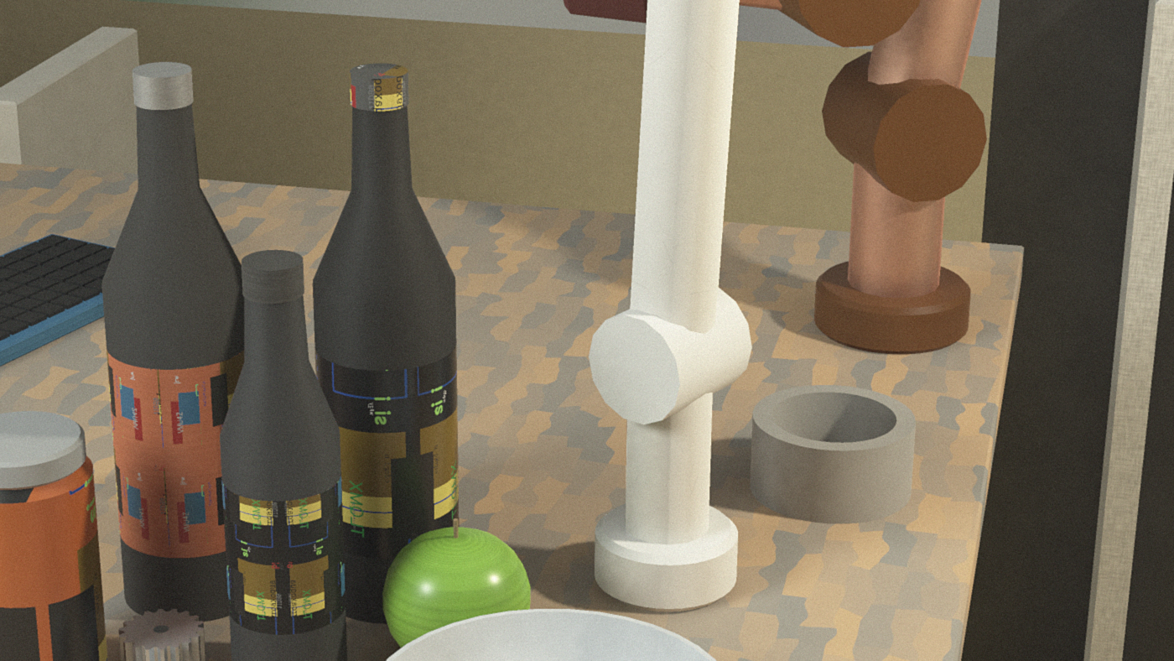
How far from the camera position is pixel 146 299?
1218 millimetres

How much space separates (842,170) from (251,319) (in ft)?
12.26

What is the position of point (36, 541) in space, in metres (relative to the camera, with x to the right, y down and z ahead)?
(-0.271, 0.104, 1.158)

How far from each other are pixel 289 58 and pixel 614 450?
4.20 metres

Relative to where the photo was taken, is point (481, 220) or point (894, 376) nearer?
point (894, 376)

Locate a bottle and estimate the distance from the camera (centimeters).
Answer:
(387, 348), 122.7 centimeters

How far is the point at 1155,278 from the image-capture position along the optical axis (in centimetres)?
222.2

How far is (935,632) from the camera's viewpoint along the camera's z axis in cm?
128.4

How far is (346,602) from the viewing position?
1290 millimetres

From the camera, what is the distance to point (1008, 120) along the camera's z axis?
253.5cm

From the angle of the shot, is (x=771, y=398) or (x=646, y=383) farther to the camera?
(x=771, y=398)

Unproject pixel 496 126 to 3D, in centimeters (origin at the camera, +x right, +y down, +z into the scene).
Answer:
(-19.6, -44.0, 507.8)

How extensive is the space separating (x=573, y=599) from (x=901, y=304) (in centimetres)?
43.5

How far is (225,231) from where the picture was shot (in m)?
1.88

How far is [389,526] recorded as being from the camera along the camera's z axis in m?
1.26

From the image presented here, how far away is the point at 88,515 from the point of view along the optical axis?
117.9 cm

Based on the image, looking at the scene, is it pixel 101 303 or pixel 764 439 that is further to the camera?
pixel 101 303

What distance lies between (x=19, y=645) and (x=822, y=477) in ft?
1.58
